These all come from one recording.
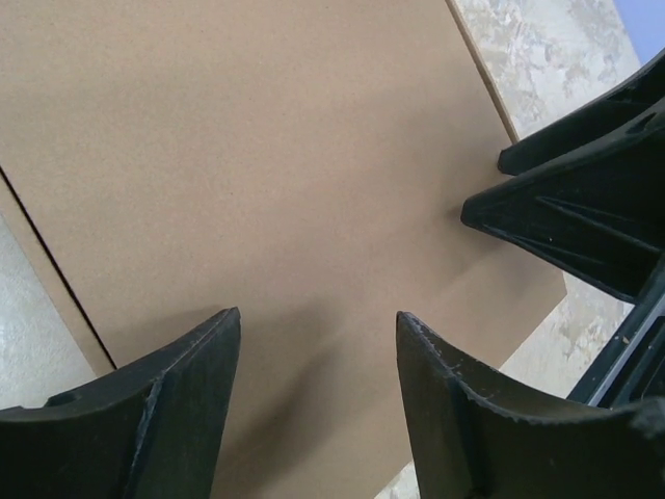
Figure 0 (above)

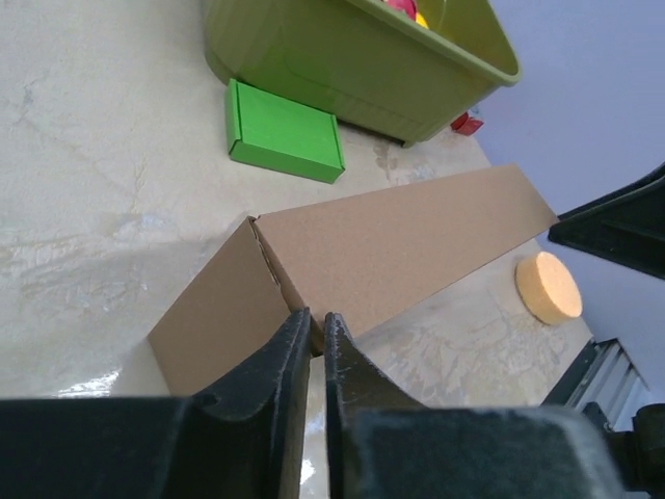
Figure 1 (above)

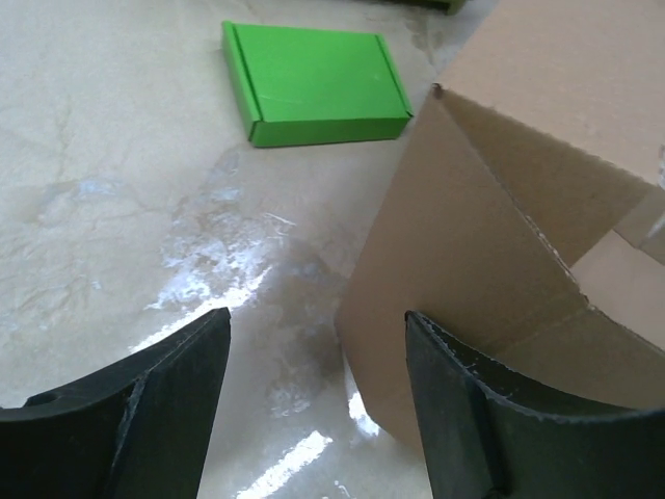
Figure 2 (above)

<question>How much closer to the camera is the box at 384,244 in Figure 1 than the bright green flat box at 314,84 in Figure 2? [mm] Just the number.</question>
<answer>93</answer>
